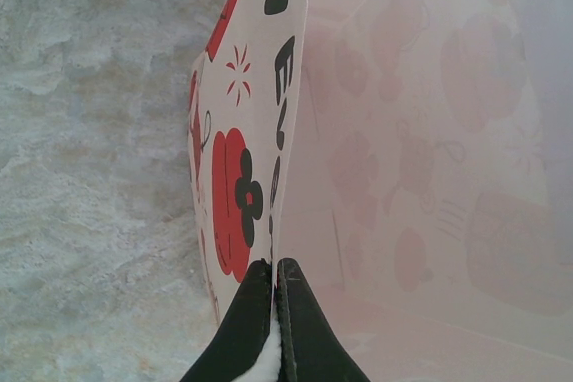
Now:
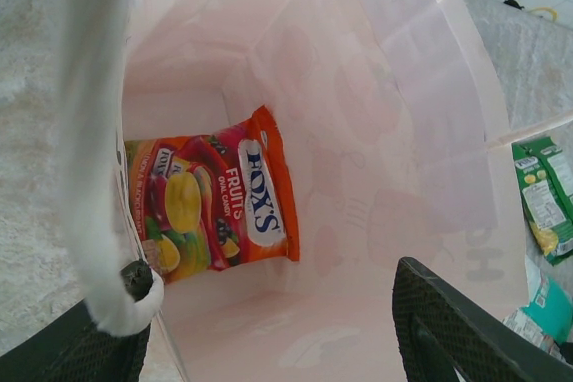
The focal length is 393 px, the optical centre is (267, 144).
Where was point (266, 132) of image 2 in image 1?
moved
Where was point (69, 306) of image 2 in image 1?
[143, 277]
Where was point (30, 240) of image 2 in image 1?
[110, 209]
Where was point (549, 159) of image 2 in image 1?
out of view
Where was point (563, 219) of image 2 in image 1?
out of view
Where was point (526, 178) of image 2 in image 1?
out of view
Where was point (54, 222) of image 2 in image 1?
[132, 194]
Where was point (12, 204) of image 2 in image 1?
[95, 173]
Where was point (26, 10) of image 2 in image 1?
out of view
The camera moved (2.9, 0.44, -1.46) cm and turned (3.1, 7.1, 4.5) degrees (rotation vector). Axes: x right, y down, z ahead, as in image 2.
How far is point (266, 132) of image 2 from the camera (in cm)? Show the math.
Match in image 1: it moved, so can't triangulate
Estimated depth ≈ 34.4 cm
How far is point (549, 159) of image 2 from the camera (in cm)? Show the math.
Match in image 1: out of view, so can't triangulate
Estimated depth ≈ 56.1 cm
